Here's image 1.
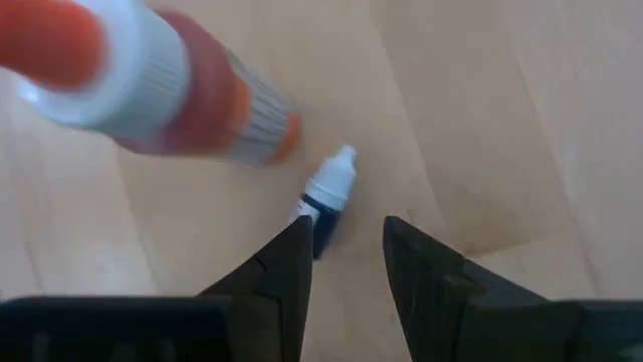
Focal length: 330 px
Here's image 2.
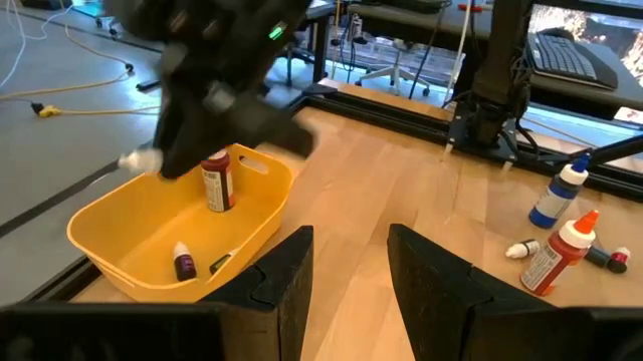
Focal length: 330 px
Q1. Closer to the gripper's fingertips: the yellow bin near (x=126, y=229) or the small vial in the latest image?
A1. the yellow bin

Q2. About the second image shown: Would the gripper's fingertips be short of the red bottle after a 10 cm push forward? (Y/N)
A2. Y

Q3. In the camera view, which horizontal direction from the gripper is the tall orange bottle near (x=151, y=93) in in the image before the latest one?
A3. left

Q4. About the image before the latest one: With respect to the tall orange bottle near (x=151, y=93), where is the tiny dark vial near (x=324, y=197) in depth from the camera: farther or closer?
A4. farther

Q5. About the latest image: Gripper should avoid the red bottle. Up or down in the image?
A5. up

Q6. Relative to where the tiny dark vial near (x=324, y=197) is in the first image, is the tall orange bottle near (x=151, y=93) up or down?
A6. up

